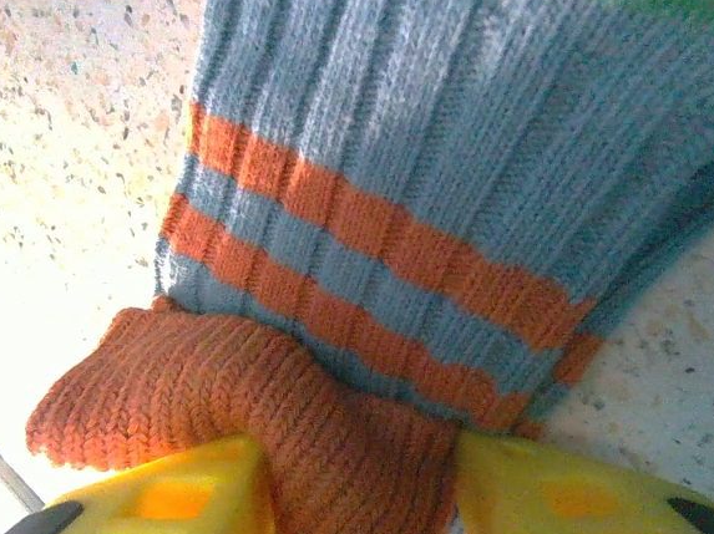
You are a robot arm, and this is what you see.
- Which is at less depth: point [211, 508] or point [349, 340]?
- Comparing how far point [211, 508] and point [349, 340] are from the camera, the nearer is point [211, 508].
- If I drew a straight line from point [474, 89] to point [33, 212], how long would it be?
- Point [33, 212] lies at a distance from point [474, 89] of about 13.2 centimeters.
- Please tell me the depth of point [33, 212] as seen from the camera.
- The range from the camera to point [33, 212] is 14.1 centimeters.
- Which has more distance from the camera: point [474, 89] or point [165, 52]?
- As for point [165, 52] and point [474, 89], the farther away is point [165, 52].
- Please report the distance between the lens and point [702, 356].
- From the lens, point [702, 356] is about 7.1 centimeters away.
